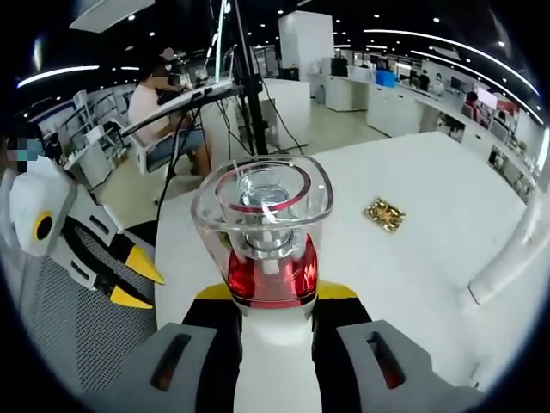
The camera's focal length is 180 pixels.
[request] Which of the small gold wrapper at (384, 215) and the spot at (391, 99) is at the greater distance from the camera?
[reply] the spot at (391, 99)
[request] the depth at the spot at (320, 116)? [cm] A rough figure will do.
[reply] 285 centimetres
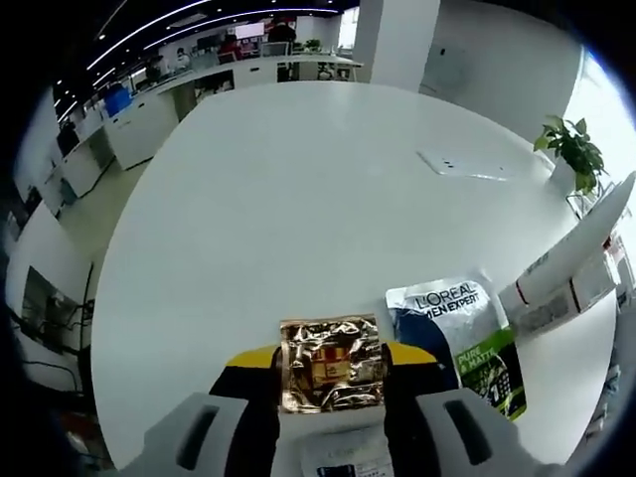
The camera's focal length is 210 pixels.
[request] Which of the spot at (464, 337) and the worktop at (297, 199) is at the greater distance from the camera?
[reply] the worktop at (297, 199)
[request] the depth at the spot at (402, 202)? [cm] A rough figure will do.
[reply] 21 centimetres
